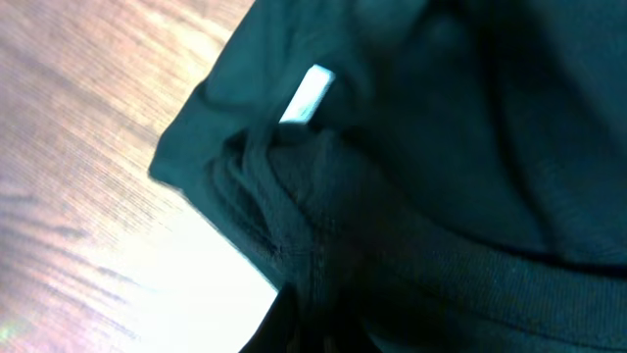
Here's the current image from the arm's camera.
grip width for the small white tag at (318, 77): 0.012 meters
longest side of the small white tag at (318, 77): 0.029 meters
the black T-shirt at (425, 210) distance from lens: 0.152 meters
